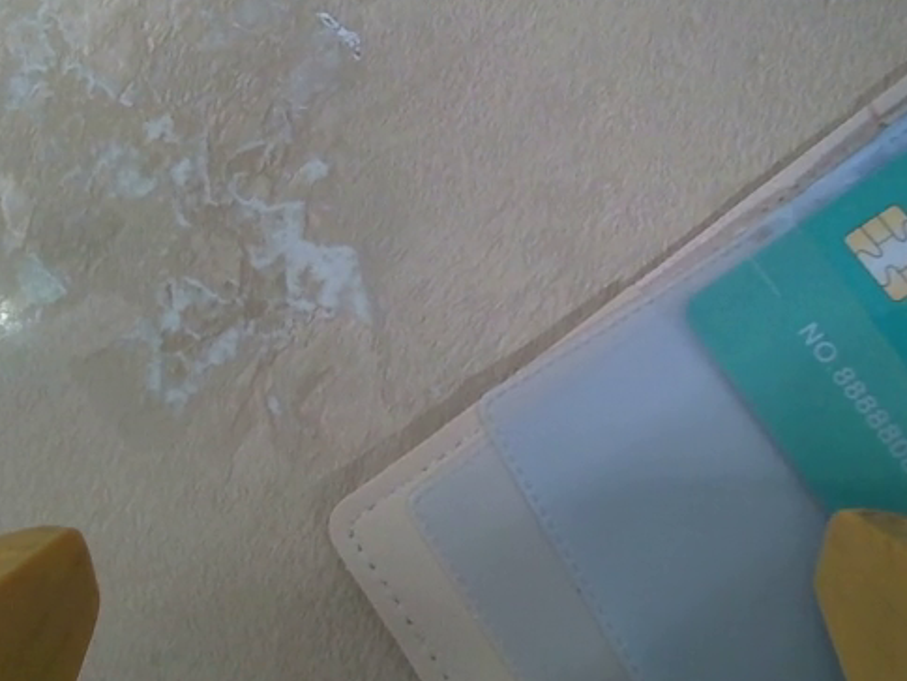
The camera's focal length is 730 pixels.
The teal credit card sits 3.9 inches from the camera.
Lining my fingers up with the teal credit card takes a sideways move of 2.3 inches to the right.
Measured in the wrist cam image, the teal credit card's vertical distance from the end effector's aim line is 0.8 inches up.
